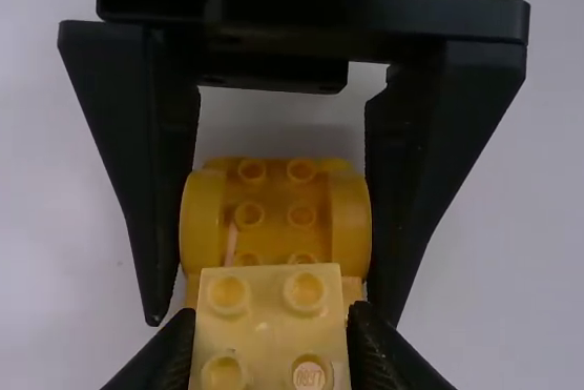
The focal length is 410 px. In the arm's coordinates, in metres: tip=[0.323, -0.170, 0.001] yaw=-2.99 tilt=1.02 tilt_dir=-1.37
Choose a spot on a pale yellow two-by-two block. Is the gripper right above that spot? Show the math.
Pale yellow two-by-two block: pixel (268, 349)
Spot straight below the gripper: (273, 328)
Error right in the picture ≈ -0.001 m
Error up in the picture ≈ -0.005 m
Picture right, in the arm's axes = (cos(yaw), sin(yaw)) = (cos(-2.99), sin(-2.99)) = (-0.989, -0.151)
Picture up, in the arm's axes = (-sin(yaw), cos(yaw)) = (0.151, -0.989)
Move = error right · picture right + error up · picture up = -0.001 · (-0.989, -0.151) + (-0.005) · (0.151, -0.989) = (0.000, 0.005) m
Goal = tip + move = (0.323, -0.170) + (0.000, 0.005) = (0.323, -0.165) m
Distance to move = √(0.000² + 0.005²) = 0.005 m
Lined up (within 0.02 m)? 0.005 < 0.02, so yes
